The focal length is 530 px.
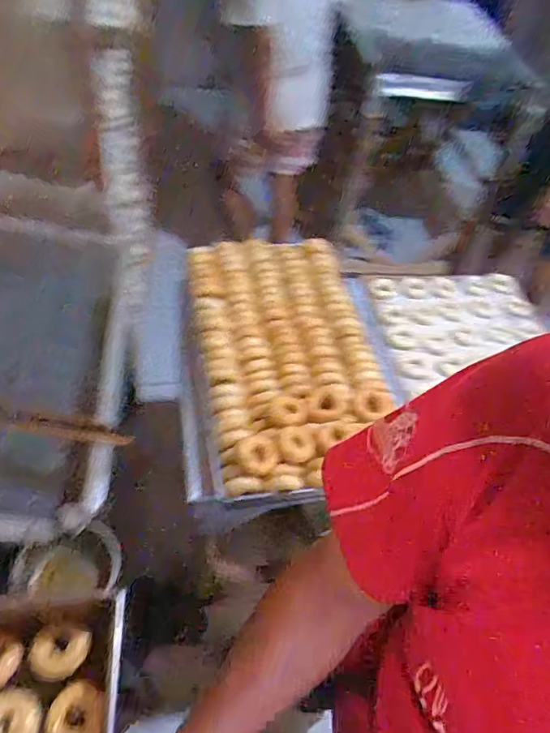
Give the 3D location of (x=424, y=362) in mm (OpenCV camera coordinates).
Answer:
(335, -10, 1176)

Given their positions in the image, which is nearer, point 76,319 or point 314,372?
point 314,372

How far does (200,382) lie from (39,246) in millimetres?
500

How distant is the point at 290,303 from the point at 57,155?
0.64 m

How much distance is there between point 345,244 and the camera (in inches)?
98.92

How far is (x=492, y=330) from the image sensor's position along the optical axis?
4.158 ft

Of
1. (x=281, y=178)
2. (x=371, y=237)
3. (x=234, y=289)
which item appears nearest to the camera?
(x=234, y=289)

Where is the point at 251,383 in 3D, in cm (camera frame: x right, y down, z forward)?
(-4.6, 3.2, 101.1)

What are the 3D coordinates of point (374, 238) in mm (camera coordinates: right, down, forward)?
(483, -621, 2558)

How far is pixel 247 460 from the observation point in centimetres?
88.8

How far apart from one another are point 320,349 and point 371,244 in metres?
1.59

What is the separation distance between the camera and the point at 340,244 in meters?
2.49

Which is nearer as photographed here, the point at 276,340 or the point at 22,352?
the point at 276,340

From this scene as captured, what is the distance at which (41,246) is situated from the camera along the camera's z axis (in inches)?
45.42

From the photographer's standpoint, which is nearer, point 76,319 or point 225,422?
point 225,422

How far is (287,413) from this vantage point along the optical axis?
94.0 centimetres

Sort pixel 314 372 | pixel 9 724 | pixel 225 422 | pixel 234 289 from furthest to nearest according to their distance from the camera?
pixel 234 289
pixel 314 372
pixel 225 422
pixel 9 724

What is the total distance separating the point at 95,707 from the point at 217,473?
1.171ft

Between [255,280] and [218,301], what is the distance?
0.386 feet

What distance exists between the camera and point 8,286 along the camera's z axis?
1.17 metres

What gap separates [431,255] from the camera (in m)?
2.47

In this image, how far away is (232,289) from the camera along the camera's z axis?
116.6 centimetres

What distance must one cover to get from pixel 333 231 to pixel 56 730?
2.13 meters
